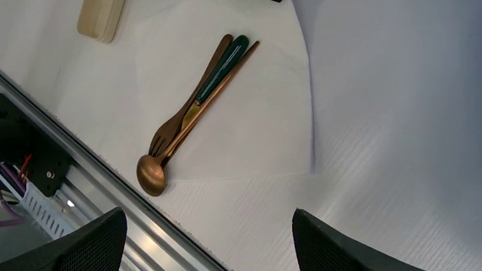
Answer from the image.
Question: What's the distance between the gripper's fingertips and the gold-bronze spoon at column 150, row 172? Roughly is fine.
Answer: Around 9 in, I'd say.

